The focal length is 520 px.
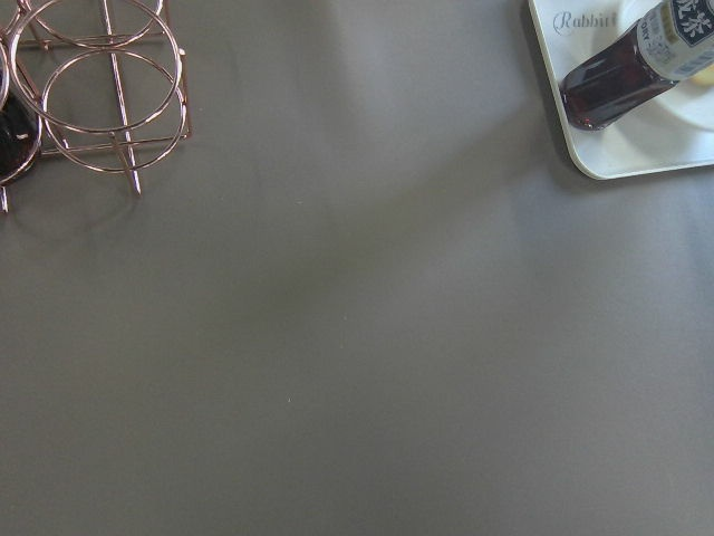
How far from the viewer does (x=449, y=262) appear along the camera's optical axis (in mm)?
451

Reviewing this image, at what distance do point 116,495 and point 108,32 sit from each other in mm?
342

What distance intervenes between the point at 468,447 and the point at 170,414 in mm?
235

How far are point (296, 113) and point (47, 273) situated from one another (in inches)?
8.88

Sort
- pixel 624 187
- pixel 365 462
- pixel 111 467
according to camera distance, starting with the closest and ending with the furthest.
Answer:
pixel 111 467 < pixel 365 462 < pixel 624 187

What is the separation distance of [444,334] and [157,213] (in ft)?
0.814

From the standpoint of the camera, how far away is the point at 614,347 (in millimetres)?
483

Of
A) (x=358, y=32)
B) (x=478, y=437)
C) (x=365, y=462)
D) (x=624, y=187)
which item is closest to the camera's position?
(x=365, y=462)

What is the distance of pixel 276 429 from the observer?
1.270 feet

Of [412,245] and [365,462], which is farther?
[412,245]

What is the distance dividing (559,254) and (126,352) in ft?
1.241

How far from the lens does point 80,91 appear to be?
0.391 meters

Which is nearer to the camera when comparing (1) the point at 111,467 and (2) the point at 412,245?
(1) the point at 111,467

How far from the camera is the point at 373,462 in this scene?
15.85 inches

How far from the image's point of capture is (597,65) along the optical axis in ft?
1.527

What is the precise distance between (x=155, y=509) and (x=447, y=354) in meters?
0.247

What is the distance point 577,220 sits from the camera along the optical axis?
0.497 m

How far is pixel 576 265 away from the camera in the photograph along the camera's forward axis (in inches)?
19.19

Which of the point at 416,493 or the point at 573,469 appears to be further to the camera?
the point at 573,469

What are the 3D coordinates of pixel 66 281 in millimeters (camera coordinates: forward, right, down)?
(365, -205, 8)

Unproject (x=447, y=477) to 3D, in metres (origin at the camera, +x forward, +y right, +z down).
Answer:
(0.417, 0.073, 0.166)

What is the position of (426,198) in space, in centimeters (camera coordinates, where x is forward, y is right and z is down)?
(45.6, 6.1, -6.4)

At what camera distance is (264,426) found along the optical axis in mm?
385
